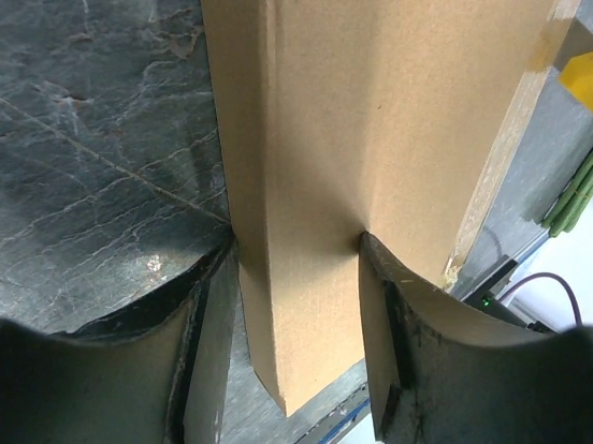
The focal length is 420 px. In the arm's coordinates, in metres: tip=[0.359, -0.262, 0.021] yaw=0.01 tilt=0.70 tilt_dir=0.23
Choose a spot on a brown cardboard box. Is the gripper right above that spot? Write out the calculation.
Brown cardboard box: pixel (372, 49)
Where the gripper would land: (296, 242)
Error right in the picture: about 0.010 m
Error up in the picture: about 0.074 m
Picture right, in the arm's axes = (cos(yaw), sin(yaw)) = (cos(0.01), sin(0.01)) = (1.000, 0.010)
Picture up, in the arm's axes = (-sin(yaw), cos(yaw)) = (-0.010, 1.000)
Move = error right * picture right + error up * picture up = 0.010 * (1.000, 0.010) + 0.074 * (-0.010, 1.000) = (0.009, 0.074) m
Target = tip + move = (0.359, -0.262) + (0.009, 0.074) = (0.368, -0.188) m
Distance to move = sqrt(0.009^2 + 0.074^2) = 0.075 m
Lined up (within 0.02 m)? 0.075 >= 0.02, so no
